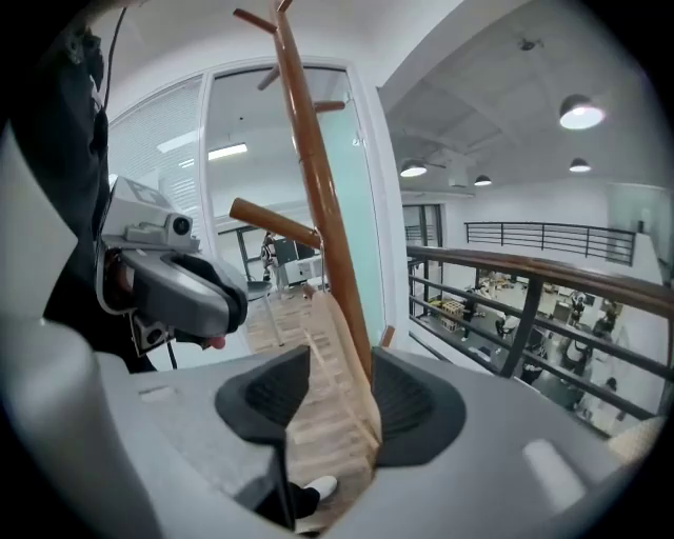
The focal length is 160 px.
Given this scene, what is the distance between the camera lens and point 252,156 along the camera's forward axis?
118.66 inches

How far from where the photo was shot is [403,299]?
1055 mm

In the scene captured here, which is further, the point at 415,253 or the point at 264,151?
the point at 264,151

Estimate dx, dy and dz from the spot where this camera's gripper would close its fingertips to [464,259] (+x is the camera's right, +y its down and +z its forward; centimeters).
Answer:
(68.2, -9.9, 60.7)

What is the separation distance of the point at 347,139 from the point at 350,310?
1.309 m

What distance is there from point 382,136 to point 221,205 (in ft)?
12.343

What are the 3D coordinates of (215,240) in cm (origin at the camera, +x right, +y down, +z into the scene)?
(-63.1, -14.2, 69.5)

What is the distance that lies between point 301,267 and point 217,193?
277.4 centimetres

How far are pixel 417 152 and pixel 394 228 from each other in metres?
4.380

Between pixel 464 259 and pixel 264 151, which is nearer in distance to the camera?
pixel 464 259

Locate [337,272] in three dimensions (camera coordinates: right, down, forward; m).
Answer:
(0.000, 0.004, 0.160)

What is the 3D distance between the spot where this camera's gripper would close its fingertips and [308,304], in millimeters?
3193

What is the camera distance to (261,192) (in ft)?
10.766

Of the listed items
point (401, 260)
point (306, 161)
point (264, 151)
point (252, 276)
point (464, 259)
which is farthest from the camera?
point (252, 276)

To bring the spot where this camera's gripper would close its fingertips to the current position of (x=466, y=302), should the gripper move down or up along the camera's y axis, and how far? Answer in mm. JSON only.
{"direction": "down", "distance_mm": 1237}

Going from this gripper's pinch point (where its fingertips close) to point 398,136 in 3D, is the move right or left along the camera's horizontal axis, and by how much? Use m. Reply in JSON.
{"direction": "right", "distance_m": 1.476}

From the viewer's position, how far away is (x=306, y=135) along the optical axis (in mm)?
133

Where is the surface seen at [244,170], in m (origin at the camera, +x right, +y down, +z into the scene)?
(-2.158, -2.280, 3.039)

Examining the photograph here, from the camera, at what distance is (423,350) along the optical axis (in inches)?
47.90

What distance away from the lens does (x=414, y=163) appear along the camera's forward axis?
2.695m

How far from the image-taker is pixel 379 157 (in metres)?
0.826

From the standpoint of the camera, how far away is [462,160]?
9.961ft

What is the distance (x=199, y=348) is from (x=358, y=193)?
148.1 centimetres

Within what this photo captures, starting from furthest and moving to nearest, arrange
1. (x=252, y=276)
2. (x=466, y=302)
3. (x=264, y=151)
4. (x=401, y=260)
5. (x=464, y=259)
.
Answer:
(x=466, y=302)
(x=252, y=276)
(x=264, y=151)
(x=401, y=260)
(x=464, y=259)

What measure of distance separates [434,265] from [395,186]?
577.2 cm

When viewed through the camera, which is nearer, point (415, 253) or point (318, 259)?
point (415, 253)

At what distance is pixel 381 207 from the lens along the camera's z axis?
0.908 metres
